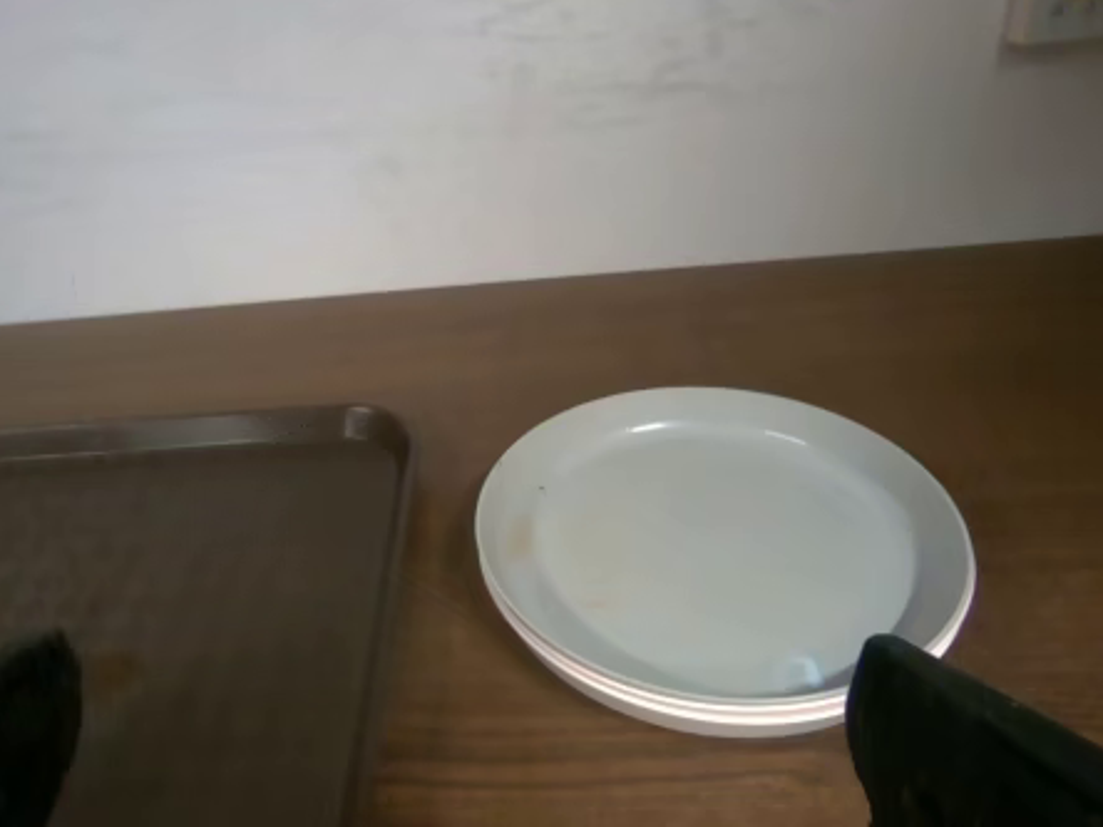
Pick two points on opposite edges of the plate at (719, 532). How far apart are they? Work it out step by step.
Physical size ≈ 18.4 cm
Opposite edges: (480, 552), (972, 552)
Size in pixels = 972 - 480 = 492 px
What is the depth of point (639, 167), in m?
0.576
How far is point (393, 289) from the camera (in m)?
0.628
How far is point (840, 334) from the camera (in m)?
0.496
